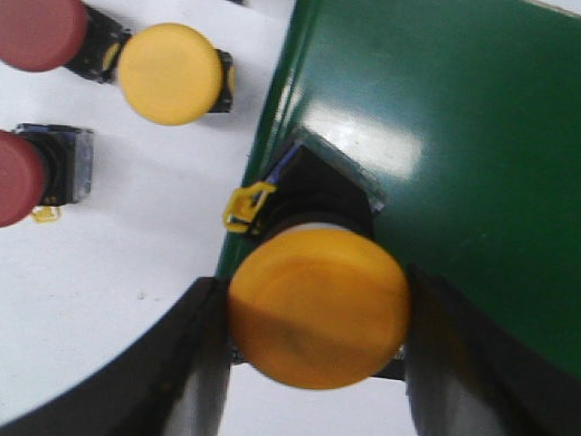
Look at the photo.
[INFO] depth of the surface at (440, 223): 22.4 centimeters
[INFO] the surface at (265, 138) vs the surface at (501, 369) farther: the surface at (265, 138)
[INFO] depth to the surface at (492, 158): 22.0 centimeters
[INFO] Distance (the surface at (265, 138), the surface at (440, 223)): 8.0 centimeters
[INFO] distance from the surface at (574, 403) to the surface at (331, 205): 9.2 centimeters
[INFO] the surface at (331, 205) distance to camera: 15.4 centimeters
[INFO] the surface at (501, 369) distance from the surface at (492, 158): 15.7 centimeters
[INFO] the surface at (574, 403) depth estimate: 7.0 centimeters
